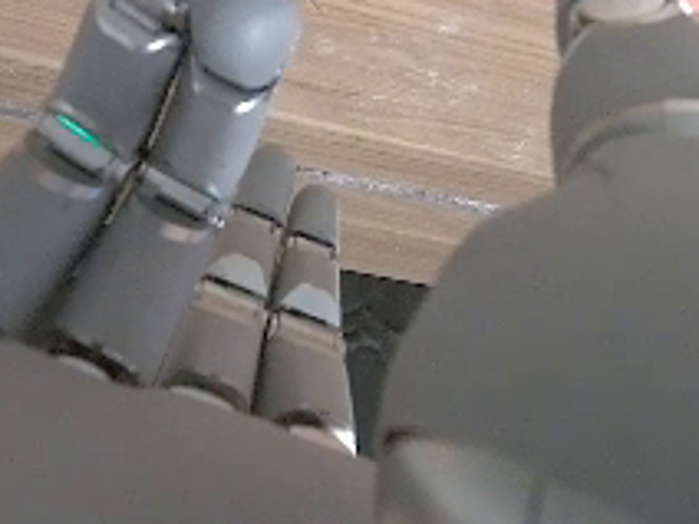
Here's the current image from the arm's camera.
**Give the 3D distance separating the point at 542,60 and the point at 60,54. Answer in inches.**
Approximately 8.6 inches

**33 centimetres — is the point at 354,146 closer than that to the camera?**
No

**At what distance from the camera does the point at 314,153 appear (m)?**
Approximately 0.430 metres

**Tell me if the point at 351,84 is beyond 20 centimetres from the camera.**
Yes

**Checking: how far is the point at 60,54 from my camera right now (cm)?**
Approximately 33.6 centimetres

